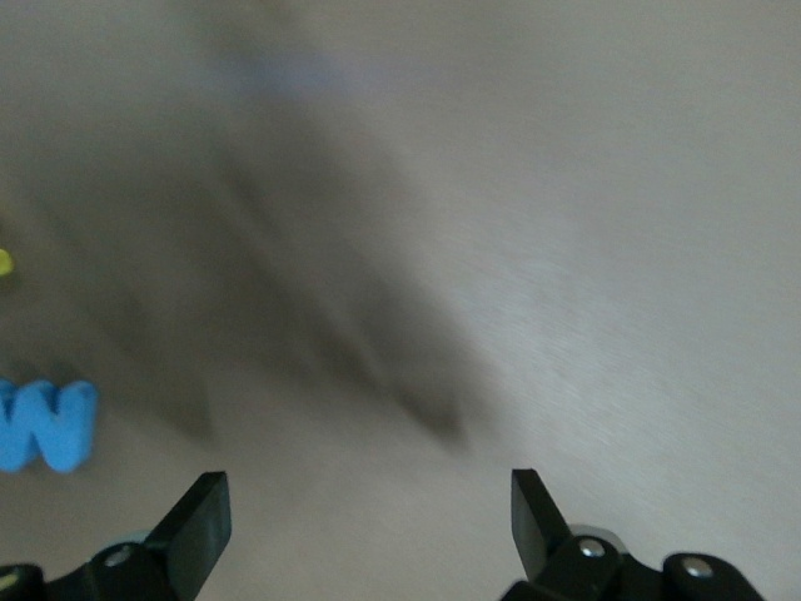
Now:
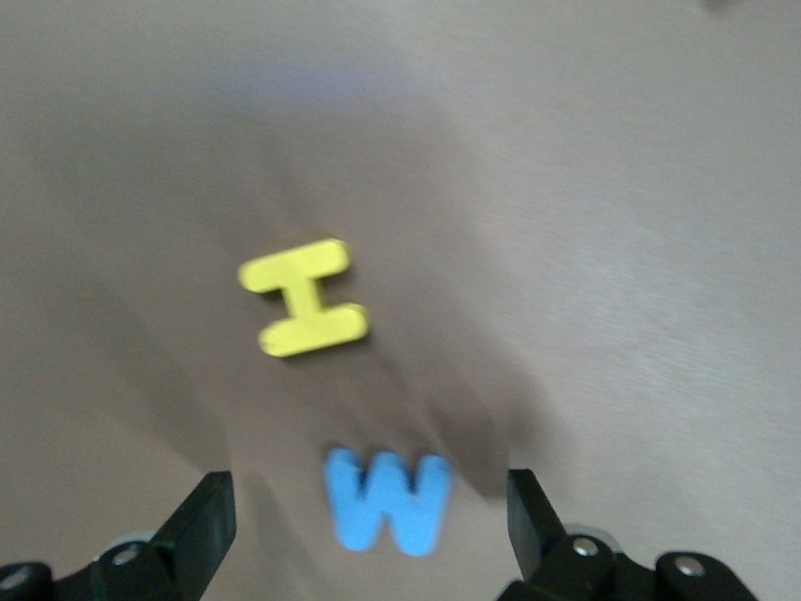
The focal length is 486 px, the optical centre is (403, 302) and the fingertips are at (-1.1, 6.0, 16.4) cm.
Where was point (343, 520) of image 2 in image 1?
out of view
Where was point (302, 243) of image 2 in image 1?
out of view
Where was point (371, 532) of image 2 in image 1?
[20, 452]
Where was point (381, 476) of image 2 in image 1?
[28, 401]
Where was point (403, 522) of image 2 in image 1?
[47, 441]
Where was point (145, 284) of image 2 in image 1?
out of view
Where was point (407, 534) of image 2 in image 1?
[51, 451]
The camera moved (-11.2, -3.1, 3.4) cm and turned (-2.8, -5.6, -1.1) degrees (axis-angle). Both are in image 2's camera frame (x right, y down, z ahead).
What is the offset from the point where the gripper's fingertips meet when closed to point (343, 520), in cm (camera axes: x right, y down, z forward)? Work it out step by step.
In image 1: out of view, so can't triangulate
Depth ≈ 15.6 cm
Right of the camera = (x - centre x) · depth / focal length = (343 - 403) · 15.6 / 486 = -1.9 cm
Down from the camera = (y - centre y) · depth / focal length = (520 - 302) · 15.6 / 486 = 7.0 cm
Offset = (right, down, depth) - fingertips = (-1.9, 7.0, 15.6) - (-1.1, 6.0, 16.4) = (-0.8, 1.0, -0.8) cm
Would closing now pinch that exact spot? yes
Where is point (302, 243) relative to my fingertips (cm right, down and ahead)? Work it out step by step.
In image 1: out of view, so can't triangulate
Depth ≈ 14.9 cm
Right of the camera = (x - centre x) · depth / focal length = (302 - 403) · 14.9 / 486 = -3.1 cm
Down from the camera = (y - centre y) · depth / focal length = (243 - 302) · 14.9 / 486 = -1.8 cm
Offset = (right, down, depth) - fingertips = (-3.1, -1.8, 14.9) - (-1.1, 6.0, 16.4) = (-2.0, -7.8, -1.5) cm
Would closing now pinch that exact spot? no
